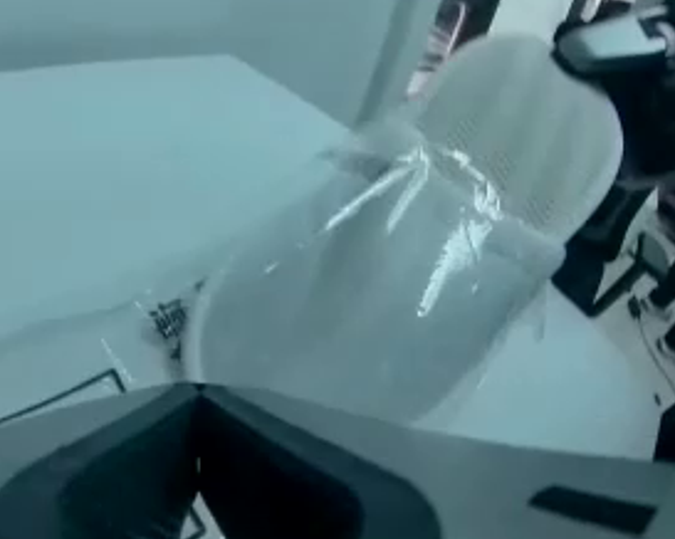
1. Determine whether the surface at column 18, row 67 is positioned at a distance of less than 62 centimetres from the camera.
Yep
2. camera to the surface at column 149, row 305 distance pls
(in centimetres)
16.0 centimetres
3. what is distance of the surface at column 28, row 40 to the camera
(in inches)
11.7 inches
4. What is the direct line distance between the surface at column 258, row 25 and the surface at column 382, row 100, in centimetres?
41.3 centimetres
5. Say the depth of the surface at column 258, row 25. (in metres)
0.540 metres
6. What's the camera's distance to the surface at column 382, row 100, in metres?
0.882 metres
